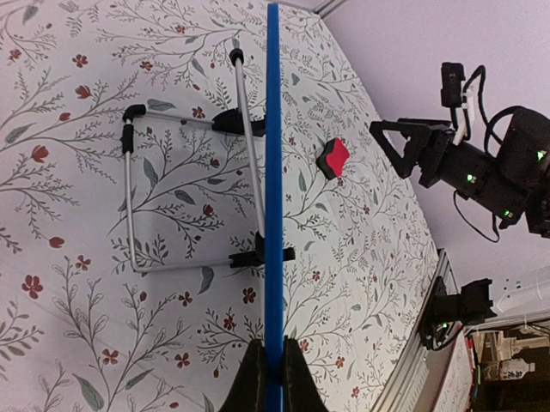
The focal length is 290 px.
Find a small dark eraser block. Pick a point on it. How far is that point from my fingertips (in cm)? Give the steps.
Where the fingertips would meet: at (273, 350), depth: about 9.4 cm
Small dark eraser block: at (331, 162), depth: about 41.1 cm
Ahead = object depth - fingertip depth = 41.1 - 9.4 = 31.7 cm
Right of the fingertips: about 8.4 cm
Down from the fingertips: about -10.8 cm
Straight-line distance = sqrt(ahead^2 + right^2 + down^2) = sqrt(31.7^2 + 8.4^2 + (-10.8)^2) = 34.5 cm
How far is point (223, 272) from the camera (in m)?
0.271
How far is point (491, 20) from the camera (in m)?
0.436
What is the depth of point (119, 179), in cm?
22.9
